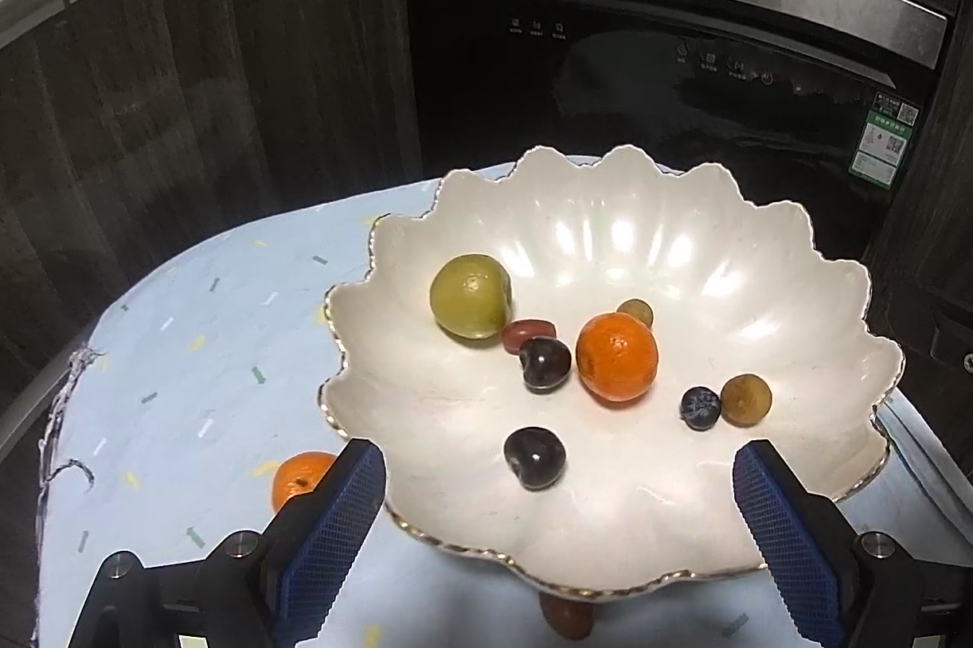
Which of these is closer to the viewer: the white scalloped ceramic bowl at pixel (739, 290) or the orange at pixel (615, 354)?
the orange
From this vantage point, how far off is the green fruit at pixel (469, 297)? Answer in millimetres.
258 millimetres
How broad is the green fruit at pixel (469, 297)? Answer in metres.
0.045 metres
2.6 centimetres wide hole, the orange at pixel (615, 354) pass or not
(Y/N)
N
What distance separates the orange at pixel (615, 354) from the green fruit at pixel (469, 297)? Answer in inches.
3.3 inches
